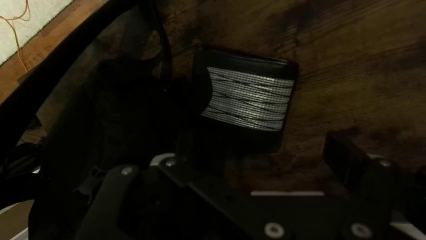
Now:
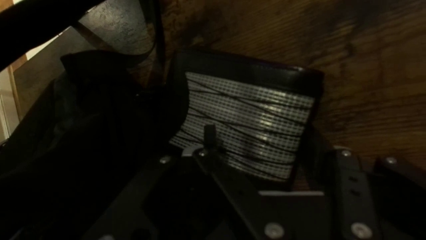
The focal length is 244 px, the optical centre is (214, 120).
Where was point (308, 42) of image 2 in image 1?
[272, 39]
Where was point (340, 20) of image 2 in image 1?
[289, 24]
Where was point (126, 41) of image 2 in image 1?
[135, 46]
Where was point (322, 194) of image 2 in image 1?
on the gripper
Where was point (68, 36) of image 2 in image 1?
hidden
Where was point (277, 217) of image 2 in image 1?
on the gripper
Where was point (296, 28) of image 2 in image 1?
[263, 30]
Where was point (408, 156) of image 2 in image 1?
[333, 99]
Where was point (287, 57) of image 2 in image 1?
[260, 49]
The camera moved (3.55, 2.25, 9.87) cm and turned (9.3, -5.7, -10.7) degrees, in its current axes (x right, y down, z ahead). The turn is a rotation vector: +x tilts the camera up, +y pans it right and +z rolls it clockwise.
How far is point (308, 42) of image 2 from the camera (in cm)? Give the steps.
Match in image 1: (272, 39)
Lens distortion: small
Without the rotation = (272, 39) rotated by (-9.3, 5.7, 10.7) degrees = (306, 93)
Disparity in y = 93 - 42 = 51 px
Pixels from centre = 93 - 120 = -27 px
Depth = (focal length × move down - pixels from centre × move ahead) / disparity = (244 × 2.25 - (-27) × 9.87) / 51 = (549 - (-266.49)) / 51 = 815.49 / 51 = 16.0 cm
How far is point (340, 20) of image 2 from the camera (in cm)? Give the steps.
Match in image 1: (289, 24)
Lens distortion: small
Without the rotation = (289, 24) rotated by (-9.3, 5.7, 10.7) degrees = (325, 82)
Disparity in y = 82 - 20 = 62 px
Pixels from centre = 82 - 120 = -38 px
Depth = (focal length × move down - pixels from centre × move ahead) / disparity = (244 × 2.25 - (-38) × 9.87) / 62 = (549 - (-375.06)) / 62 = 924.06 / 62 = 14.9 cm
